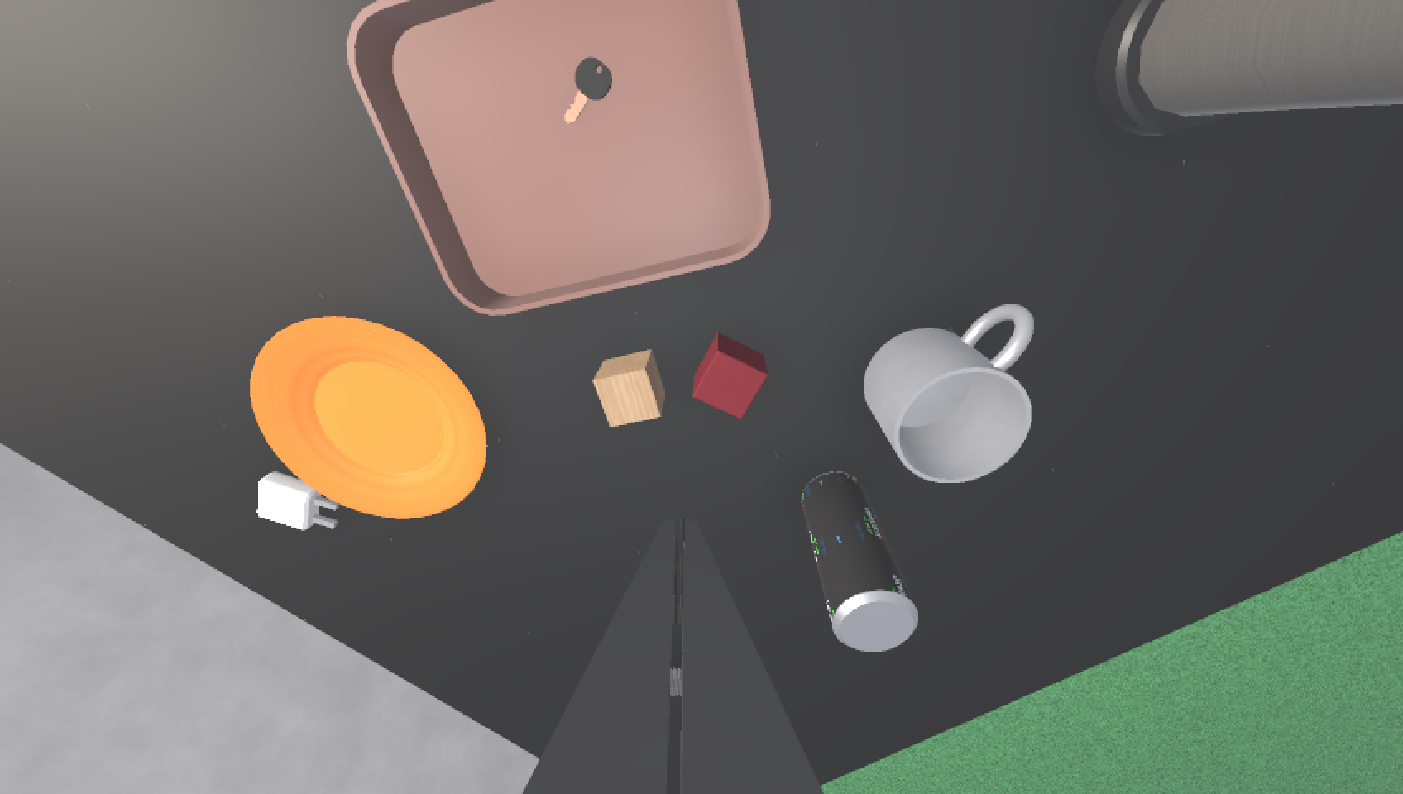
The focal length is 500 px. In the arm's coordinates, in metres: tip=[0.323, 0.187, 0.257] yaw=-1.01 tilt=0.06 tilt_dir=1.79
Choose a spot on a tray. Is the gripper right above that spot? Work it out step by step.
Tray: at (553, 179)
Where the gripper would land: (701, 301)
Error right in the image: about -0.099 m
Error up in the image: about 0.077 m
Image right, in the arm's axes = (cos(yaw), sin(yaw)) = (cos(-1.01), sin(-1.01)) = (0.532, -0.847)
Image up, in the arm's axes = (-sin(yaw), cos(yaw)) = (0.847, 0.532)
Move = error right * image right + error up * image up = -0.099 * (0.532, -0.847) + 0.077 * (0.847, 0.532) = (0.013, 0.125) m
Target = tip + move = (0.323, 0.187) + (0.013, 0.125) = (0.336, 0.312) m
Length of the move = sqrt(0.013^2 + 0.125^2) = 0.126 m
Lined up (within 0.02 m)? 0.126 >= 0.02, so no
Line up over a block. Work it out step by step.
Block: at (730, 376)
Where the gripper would land: (701, 301)
Error right in the image: about 0.022 m
Error up in the image: about -0.041 m
Image right, in the arm's axes = (cos(yaw), sin(yaw)) = (cos(-1.01), sin(-1.01)) = (0.532, -0.847)
Image up, in the arm's axes = (-sin(yaw), cos(yaw)) = (0.847, 0.532)
Move = error right * image right + error up * image up = 0.022 * (0.532, -0.847) + (-0.041) * (0.847, 0.532) = (-0.023, -0.040) m
Target = tip + move = (0.323, 0.187) + (-0.023, -0.040) = (0.300, 0.147) m
Length of the move = sqrt((-0.023)^2 + (-0.040)^2) = 0.046 m
Lined up to begin with (within 0.02 m)? 0.046 >= 0.02, so no
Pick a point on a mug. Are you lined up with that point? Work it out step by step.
Mug: at (957, 407)
Where the gripper would land: (701, 301)
Error right in the image: about 0.200 m
Error up in the image: about -0.075 m
Image right, in the arm's axes = (cos(yaw), sin(yaw)) = (cos(-1.01), sin(-1.01)) = (0.532, -0.847)
Image up, in the arm's axes = (-sin(yaw), cos(yaw)) = (0.847, 0.532)
Move = error right * image right + error up * image up = 0.200 * (0.532, -0.847) + (-0.075) * (0.847, 0.532) = (0.043, -0.209) m
Target = tip + move = (0.323, 0.187) + (0.043, -0.209) = (0.366, -0.022) m
Length of the move = sqrt(0.043^2 + (-0.209)^2) = 0.213 m
Lined up (within 0.02 m)? 0.213 >= 0.02, so no
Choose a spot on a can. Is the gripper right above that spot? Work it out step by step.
Can: at (856, 566)
Where the gripper would land: (701, 301)
Error right in the image: about 0.107 m
Error up in the image: about -0.140 m
Image right, in the arm's axes = (cos(yaw), sin(yaw)) = (cos(-1.01), sin(-1.01)) = (0.532, -0.847)
Image up, in the arm's axes = (-sin(yaw), cos(yaw)) = (0.847, 0.532)
Move = error right * image right + error up * image up = 0.107 * (0.532, -0.847) + (-0.140) * (0.847, 0.532) = (-0.062, -0.165) m
Target = tip + move = (0.323, 0.187) + (-0.062, -0.165) = (0.261, 0.022) m
Length of the move = sqrt((-0.062)^2 + (-0.165)^2) = 0.176 m
Lined up (within 0.02 m)? 0.176 >= 0.02, so no
